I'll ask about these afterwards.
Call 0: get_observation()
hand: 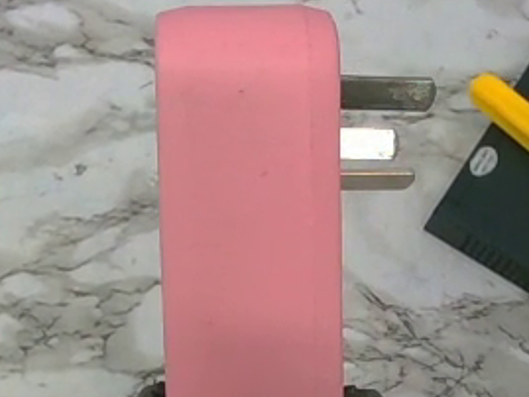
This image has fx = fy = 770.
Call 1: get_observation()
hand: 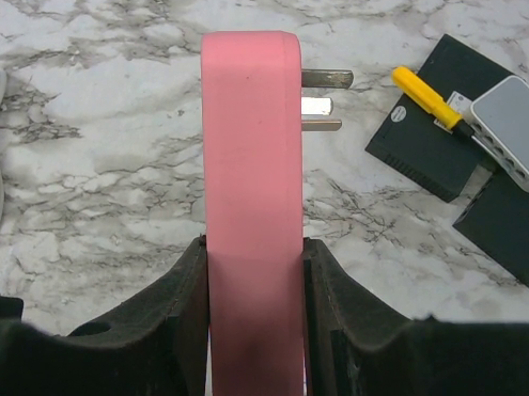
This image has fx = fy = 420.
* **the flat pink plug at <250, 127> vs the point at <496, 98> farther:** point at <496, 98>
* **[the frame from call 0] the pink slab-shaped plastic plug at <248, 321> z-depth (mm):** 124
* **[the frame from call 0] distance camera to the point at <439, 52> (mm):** 484
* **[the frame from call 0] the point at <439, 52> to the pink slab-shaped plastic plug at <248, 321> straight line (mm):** 393
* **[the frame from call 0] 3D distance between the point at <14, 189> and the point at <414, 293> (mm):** 229
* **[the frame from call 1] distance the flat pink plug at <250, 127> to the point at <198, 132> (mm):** 325
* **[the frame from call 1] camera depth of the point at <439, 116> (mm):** 404
